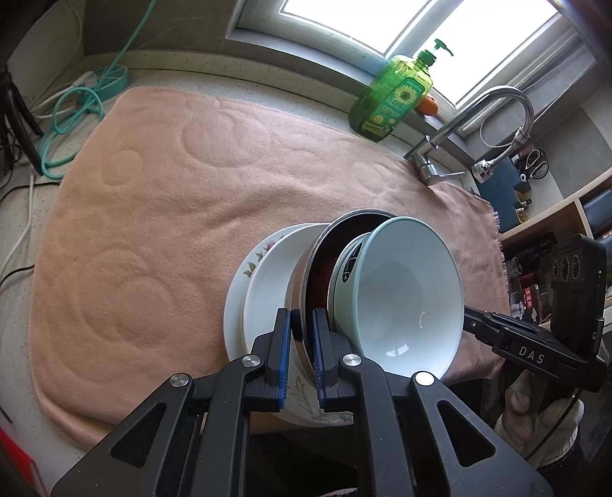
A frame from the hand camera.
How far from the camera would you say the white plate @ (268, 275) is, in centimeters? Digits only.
18.1
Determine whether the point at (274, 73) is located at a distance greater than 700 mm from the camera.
No.
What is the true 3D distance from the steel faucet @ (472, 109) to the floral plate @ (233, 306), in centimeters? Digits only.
48.7
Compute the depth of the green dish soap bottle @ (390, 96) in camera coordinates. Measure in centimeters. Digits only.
34.7
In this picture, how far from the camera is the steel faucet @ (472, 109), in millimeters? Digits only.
281
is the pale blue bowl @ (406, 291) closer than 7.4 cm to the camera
No.
